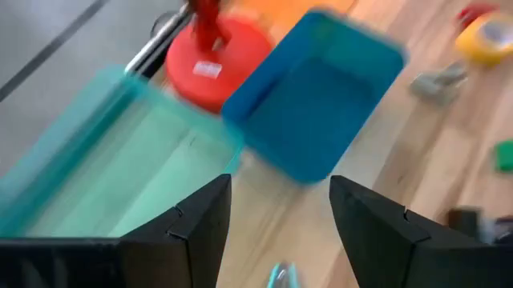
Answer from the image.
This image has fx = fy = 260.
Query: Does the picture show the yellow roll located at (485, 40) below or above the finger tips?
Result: above
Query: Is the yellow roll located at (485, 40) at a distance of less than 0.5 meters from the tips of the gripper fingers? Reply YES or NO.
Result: YES
